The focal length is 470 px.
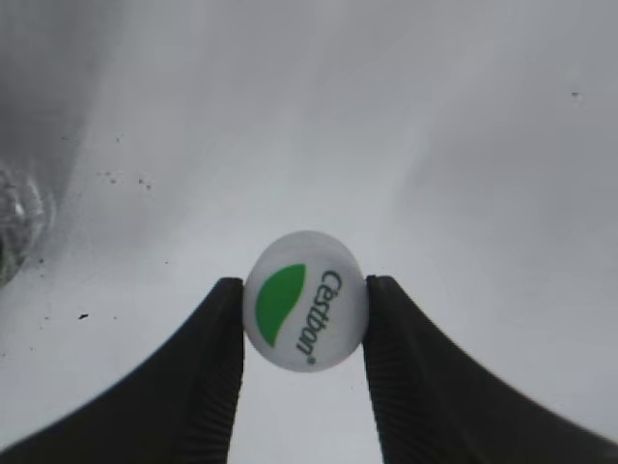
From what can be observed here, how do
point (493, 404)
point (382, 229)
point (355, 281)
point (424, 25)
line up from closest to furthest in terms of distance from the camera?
point (493, 404), point (355, 281), point (424, 25), point (382, 229)

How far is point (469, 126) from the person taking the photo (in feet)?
0.530

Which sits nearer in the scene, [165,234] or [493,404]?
[493,404]

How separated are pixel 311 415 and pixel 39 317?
0.115m

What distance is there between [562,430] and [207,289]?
0.140 metres

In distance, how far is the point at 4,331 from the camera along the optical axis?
0.615 feet

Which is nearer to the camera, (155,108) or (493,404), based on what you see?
(493,404)

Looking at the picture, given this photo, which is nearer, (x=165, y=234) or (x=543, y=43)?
(x=543, y=43)

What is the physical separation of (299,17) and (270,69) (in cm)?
1.8

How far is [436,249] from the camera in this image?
175mm

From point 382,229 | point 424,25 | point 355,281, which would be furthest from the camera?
point 382,229

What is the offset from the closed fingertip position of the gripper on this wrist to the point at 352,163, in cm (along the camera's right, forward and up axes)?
(1.6, 4.5, 4.3)

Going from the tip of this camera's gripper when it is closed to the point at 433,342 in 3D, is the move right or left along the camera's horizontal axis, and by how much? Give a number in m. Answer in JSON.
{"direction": "right", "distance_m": 0.023}

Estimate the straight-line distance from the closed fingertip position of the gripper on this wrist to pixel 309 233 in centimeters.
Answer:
2.5

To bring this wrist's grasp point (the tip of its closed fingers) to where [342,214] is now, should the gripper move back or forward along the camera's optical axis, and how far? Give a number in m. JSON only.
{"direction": "forward", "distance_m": 0.051}

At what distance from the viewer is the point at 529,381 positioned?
0.623 feet

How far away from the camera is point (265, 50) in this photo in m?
0.156

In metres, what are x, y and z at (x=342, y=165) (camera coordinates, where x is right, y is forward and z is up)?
(0.011, 0.167, 0.017)

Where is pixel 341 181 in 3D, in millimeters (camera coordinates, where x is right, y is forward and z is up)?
(11, 168, 12)

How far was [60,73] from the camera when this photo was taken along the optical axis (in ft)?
0.524

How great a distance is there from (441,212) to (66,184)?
0.135 meters

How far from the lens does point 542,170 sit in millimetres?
165

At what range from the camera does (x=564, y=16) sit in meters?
0.151

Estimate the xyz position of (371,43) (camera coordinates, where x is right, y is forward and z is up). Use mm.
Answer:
(20, 155, 56)

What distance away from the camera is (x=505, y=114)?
6.30 inches

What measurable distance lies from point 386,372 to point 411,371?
0.020 metres

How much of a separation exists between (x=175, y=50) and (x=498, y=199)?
0.400 feet
